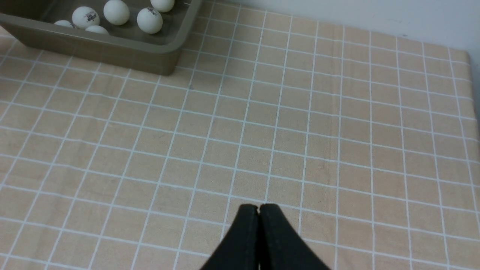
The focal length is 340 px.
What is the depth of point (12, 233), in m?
0.41
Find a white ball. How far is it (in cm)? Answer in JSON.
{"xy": [149, 19], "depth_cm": 54.8}
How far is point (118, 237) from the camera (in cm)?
41.6
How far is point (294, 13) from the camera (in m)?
0.63
